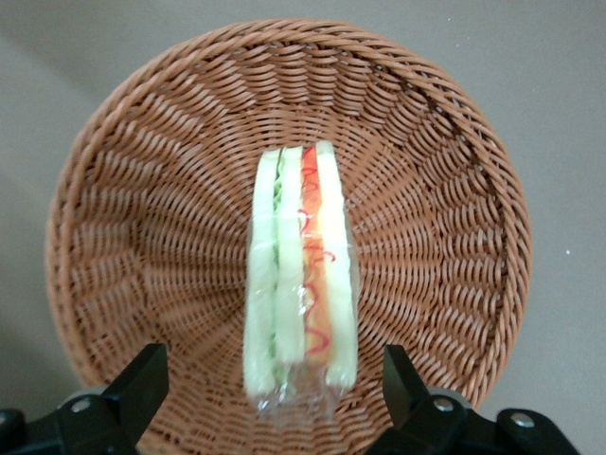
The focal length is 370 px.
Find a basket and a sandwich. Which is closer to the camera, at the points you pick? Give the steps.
Basket: at (143, 238), depth ≈ 25.8 cm
Sandwich: at (301, 275), depth ≈ 16.8 cm
Depths: 16.8 < 25.8
Closer to the camera: sandwich
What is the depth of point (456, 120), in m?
0.210
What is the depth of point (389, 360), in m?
0.135
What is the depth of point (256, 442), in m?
0.253
